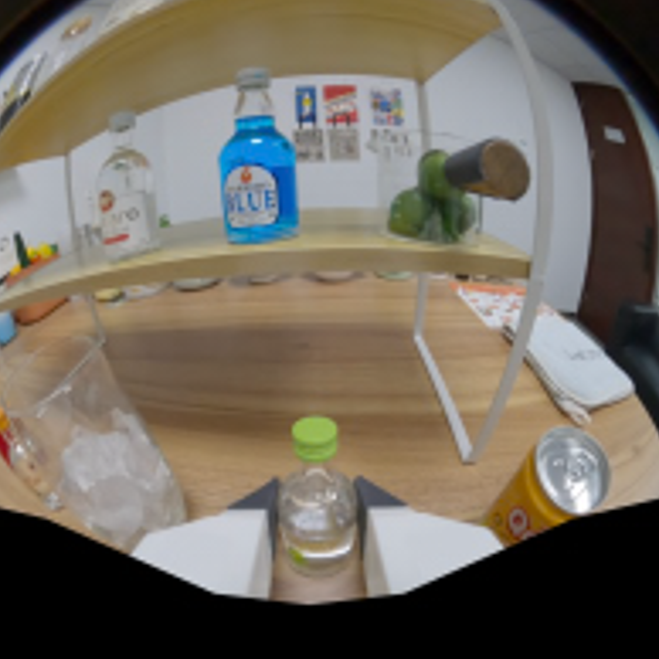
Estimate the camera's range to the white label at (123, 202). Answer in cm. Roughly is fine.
12 centimetres
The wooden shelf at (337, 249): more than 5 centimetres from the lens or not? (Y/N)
Y
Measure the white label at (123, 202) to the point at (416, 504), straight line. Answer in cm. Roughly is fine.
26 centimetres
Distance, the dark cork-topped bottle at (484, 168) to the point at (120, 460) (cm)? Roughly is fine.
17 centimetres
